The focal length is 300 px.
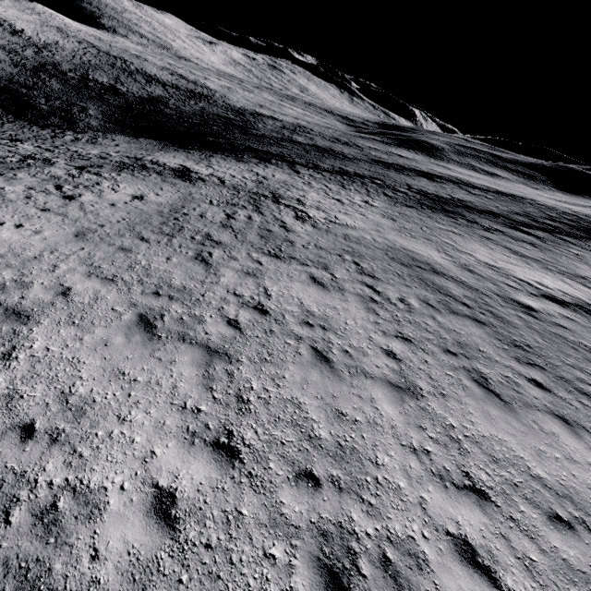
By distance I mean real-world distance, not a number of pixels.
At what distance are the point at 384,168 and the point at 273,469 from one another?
158ft

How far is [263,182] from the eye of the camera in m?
25.8

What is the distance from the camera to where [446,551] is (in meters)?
4.01

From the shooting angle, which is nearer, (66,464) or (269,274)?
(66,464)

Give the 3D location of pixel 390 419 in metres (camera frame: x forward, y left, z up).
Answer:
(5.80, -1.86, -2.44)

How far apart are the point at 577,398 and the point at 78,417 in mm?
11262

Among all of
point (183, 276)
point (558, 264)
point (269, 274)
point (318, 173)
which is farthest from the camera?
point (318, 173)

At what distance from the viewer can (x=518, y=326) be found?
10.9m

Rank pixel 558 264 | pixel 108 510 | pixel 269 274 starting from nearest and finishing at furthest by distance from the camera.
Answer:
pixel 108 510, pixel 269 274, pixel 558 264

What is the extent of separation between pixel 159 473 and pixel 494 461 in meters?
5.77

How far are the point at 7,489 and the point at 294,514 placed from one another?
3.53 m

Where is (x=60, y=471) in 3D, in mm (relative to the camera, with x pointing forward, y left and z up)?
(3842, 3055, -2287)

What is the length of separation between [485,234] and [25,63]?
86.8 m

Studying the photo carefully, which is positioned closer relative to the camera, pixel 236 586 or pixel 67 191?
pixel 236 586

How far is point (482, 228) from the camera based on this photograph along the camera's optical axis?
25.3m

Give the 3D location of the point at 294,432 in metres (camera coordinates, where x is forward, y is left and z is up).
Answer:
(5.09, 0.02, -2.36)

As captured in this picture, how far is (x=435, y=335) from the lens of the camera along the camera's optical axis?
29.6 feet

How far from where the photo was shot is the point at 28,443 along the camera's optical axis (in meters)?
4.04

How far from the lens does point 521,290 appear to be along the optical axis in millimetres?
14703

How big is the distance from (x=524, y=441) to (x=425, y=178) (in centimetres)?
4334

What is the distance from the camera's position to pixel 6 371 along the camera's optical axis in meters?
4.92

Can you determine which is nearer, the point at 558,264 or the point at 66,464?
the point at 66,464

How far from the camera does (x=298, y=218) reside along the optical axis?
1767 cm
